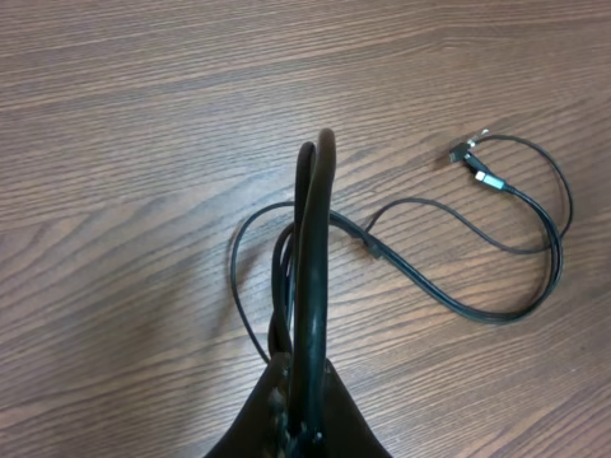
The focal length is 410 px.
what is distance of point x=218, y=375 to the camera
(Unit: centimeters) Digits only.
32.5
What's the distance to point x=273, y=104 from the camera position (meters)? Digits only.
0.360
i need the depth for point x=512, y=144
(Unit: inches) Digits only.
16.3
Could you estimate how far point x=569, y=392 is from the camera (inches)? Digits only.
15.8
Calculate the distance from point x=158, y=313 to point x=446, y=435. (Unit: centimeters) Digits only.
27.1
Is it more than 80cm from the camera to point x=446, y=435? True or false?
false
